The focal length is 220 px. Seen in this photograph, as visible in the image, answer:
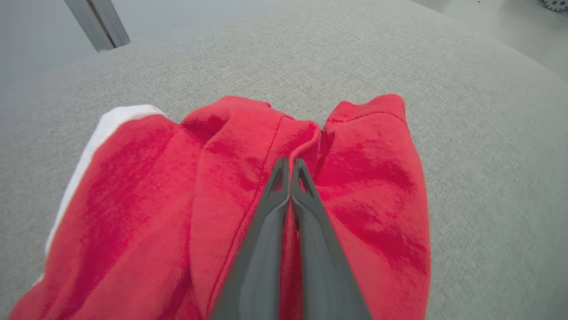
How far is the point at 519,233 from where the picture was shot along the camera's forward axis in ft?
0.52

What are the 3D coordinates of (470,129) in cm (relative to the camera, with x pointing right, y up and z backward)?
(18.1, 2.3, -20.4)

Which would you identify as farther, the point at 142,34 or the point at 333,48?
the point at 142,34

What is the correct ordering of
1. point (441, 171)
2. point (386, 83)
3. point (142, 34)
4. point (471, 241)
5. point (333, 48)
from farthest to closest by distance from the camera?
point (142, 34) → point (333, 48) → point (386, 83) → point (441, 171) → point (471, 241)

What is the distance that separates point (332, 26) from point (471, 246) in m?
0.30

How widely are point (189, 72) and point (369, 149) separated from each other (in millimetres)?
188

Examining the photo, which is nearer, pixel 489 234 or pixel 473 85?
pixel 489 234

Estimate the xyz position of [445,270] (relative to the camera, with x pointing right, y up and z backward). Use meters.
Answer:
(0.105, -0.076, -0.135)

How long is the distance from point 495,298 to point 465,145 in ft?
0.40

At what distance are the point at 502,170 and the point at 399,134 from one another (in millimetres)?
141

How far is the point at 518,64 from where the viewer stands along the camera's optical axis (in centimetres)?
29.7

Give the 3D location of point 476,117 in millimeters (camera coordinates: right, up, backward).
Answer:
(198, 37, -216)

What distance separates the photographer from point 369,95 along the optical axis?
0.22m

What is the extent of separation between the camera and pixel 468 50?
0.976 ft

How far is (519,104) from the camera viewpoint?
0.785 feet

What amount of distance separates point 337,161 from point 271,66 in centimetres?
14.4

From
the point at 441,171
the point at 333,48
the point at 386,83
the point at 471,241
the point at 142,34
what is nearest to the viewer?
the point at 471,241

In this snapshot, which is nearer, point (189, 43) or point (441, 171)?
point (441, 171)

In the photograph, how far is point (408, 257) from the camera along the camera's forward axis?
105 mm

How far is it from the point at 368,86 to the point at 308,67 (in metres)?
0.07

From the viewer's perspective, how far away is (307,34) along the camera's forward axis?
27.9 cm

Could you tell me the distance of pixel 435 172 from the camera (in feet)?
0.56

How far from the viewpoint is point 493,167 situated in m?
0.18
